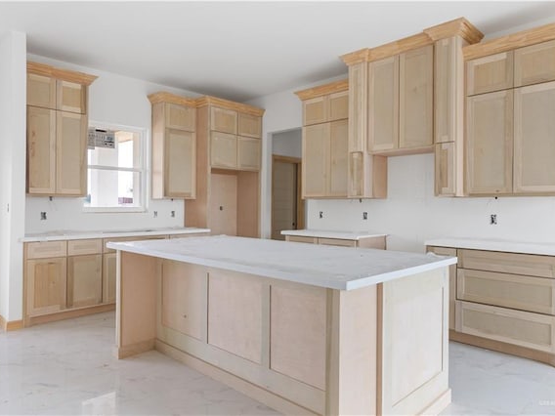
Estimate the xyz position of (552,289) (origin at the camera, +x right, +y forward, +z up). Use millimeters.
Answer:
(2055, 3018, -609)

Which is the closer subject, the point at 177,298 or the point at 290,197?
the point at 177,298

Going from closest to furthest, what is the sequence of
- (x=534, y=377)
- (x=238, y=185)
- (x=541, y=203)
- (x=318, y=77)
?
(x=534, y=377), (x=541, y=203), (x=318, y=77), (x=238, y=185)

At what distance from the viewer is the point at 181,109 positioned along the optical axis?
561cm

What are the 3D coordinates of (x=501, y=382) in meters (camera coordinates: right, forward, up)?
(1.53, 2.77, -1.19)

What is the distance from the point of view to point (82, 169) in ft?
15.1

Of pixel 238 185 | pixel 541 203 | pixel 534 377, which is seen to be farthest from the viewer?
pixel 238 185

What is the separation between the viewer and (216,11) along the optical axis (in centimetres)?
357

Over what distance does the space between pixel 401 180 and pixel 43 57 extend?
4.32m

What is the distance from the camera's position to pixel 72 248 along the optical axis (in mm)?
4288

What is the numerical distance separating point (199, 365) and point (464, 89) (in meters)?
3.31

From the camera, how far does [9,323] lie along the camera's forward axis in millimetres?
3877

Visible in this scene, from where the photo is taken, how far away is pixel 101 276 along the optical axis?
4508 millimetres

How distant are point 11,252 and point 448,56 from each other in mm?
4508

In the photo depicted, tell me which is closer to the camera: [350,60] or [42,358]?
[42,358]

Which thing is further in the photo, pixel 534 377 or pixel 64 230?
pixel 64 230

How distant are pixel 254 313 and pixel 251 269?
0.55 m

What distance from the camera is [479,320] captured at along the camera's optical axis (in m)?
3.40

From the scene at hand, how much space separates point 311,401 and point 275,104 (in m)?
4.84

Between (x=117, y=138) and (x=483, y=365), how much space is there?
15.9ft

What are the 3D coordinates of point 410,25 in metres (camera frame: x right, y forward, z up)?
(1.26, 3.83, 1.72)

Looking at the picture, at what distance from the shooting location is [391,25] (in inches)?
151

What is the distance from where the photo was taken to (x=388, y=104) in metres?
4.24
